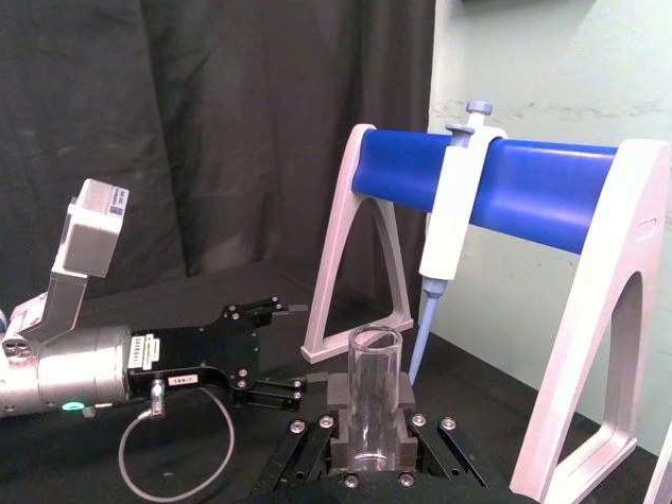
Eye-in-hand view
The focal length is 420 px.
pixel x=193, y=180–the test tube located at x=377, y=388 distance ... 65 centimeters
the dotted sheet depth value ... no dotted sheet visible
